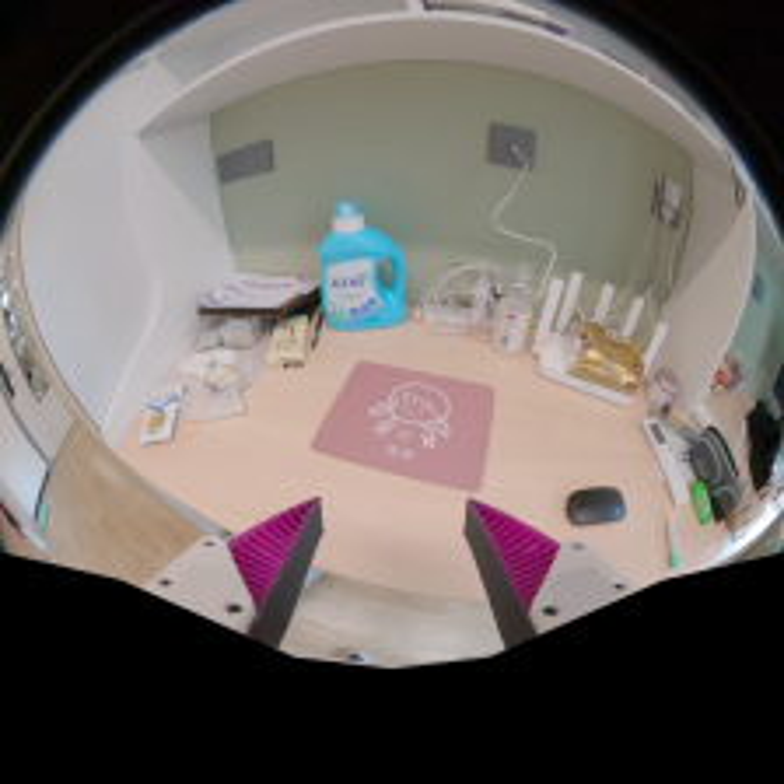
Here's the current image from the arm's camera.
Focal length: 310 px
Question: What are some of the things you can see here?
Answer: There is a blue jug-style bottle, a pink mat, a black computer mouse, a white router with several antennas, a clear bottle, some cables and a few small packets.

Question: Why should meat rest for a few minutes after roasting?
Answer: Resting helps the meat hold on to its juices when it is cut.

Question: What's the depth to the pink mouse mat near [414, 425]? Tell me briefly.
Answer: In camera coordinates, the pink mouse mat near [414, 425] has a depth of 482 millimetres.

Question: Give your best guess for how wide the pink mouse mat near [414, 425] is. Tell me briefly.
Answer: The breadth of the pink mouse mat near [414, 425] is about 263 millimetres.

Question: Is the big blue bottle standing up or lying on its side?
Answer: The blue bottle is standing upright.

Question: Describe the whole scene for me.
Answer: This is a wide fisheye view of a light wood desk set in a white surround with a green back wall. Various items sit along the back and sides, while the middle is mostly clear. Two gripper fingers with magenta ridged parts reach in from the bottom.

